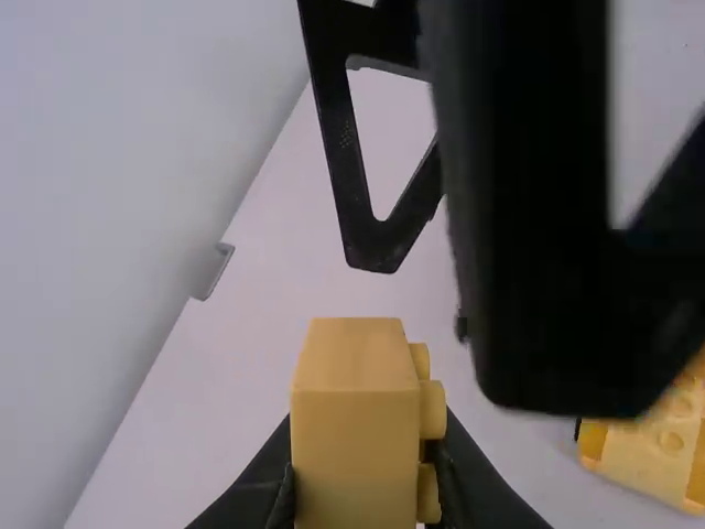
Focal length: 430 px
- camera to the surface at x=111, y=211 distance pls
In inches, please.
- 15.9 inches
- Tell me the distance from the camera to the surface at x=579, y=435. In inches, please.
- 8.4 inches
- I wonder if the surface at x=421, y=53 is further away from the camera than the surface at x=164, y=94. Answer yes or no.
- no
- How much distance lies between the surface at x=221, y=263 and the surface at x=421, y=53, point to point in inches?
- 14.8 inches
